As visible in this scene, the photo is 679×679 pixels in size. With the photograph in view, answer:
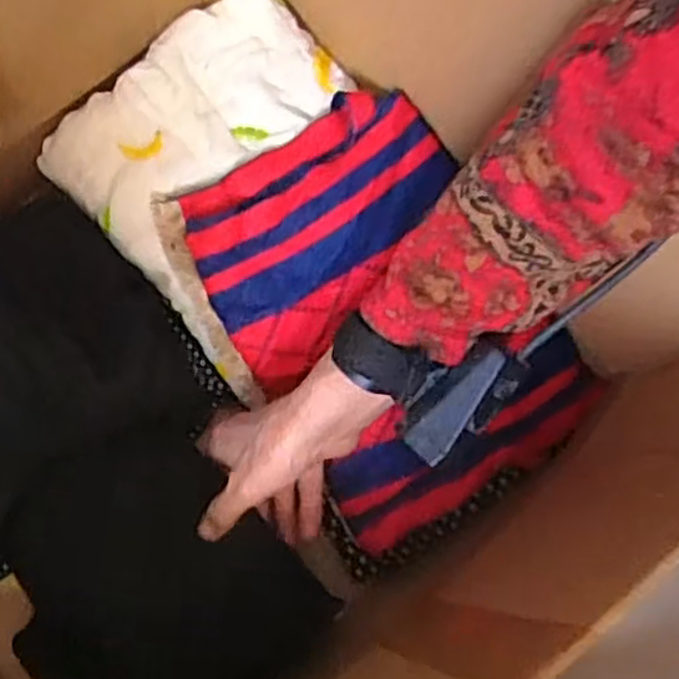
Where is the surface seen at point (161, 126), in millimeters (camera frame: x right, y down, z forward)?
(-128, -149, 550)

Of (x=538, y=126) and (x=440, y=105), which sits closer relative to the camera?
(x=538, y=126)

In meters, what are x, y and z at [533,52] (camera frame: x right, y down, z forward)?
(0.098, -0.152, 0.464)

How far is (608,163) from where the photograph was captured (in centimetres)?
35.1

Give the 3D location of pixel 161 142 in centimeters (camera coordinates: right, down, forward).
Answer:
(-12.9, -13.8, 55.0)

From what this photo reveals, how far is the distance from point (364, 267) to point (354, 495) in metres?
0.16

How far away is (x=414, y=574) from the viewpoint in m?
0.55

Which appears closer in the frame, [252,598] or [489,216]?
[489,216]

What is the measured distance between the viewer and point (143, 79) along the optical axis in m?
0.55

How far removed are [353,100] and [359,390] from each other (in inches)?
9.07

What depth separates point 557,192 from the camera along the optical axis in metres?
0.36

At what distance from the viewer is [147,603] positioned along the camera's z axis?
531mm

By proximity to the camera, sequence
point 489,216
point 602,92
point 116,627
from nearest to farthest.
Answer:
1. point 602,92
2. point 489,216
3. point 116,627

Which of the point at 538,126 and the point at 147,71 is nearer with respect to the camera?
the point at 538,126

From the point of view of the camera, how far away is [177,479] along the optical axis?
55.7 centimetres

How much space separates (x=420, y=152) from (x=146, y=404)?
258 millimetres

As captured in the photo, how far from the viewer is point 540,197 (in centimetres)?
36.3

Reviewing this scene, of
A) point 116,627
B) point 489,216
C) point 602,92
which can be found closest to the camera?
point 602,92

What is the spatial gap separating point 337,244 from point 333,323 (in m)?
0.05

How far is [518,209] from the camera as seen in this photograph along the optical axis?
1.208 ft

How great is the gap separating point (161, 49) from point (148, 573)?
0.37 metres

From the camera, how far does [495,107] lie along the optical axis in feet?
1.71

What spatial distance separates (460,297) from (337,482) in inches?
8.74
